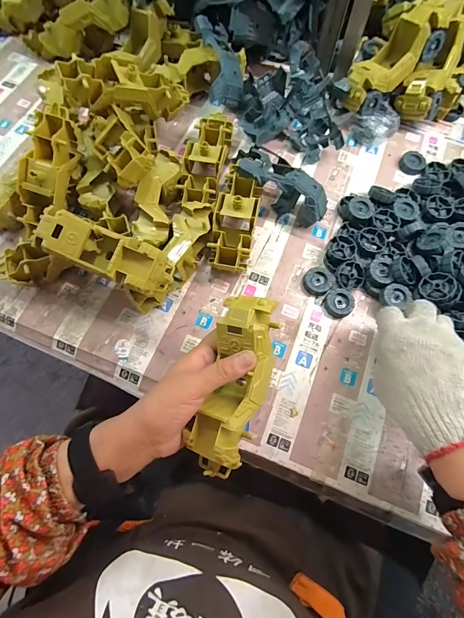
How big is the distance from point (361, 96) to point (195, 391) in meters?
0.51

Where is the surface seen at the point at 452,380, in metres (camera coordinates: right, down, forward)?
(0.208, 0.068, 0.298)

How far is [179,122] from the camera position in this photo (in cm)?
54.3

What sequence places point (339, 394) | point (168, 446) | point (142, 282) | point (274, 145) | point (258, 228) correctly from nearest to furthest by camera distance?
point (168, 446) < point (142, 282) < point (339, 394) < point (258, 228) < point (274, 145)

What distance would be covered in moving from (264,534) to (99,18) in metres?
0.81

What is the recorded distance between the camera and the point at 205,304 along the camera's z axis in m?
0.43

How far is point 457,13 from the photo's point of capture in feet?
1.51

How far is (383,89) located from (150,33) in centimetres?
38.6

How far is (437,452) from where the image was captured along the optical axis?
27.1 cm

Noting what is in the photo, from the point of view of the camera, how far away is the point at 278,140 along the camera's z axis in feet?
1.73

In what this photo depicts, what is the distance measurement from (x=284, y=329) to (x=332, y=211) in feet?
0.68

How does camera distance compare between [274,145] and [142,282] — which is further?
[274,145]

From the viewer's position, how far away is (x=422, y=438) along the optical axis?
0.923 feet

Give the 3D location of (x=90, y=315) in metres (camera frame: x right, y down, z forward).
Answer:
(-0.192, 0.009, 0.427)

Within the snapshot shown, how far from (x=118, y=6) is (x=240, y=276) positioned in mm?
492

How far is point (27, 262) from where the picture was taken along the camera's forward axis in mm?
402

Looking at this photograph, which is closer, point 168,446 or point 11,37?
point 168,446

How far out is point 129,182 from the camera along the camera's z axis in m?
0.41

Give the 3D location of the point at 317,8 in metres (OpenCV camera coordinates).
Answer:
(0.138, -0.485, 0.508)

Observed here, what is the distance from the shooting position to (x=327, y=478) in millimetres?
365

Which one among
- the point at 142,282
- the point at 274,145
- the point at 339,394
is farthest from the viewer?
the point at 274,145

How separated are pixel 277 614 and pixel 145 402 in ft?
0.68

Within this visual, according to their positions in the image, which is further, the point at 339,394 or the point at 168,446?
the point at 339,394
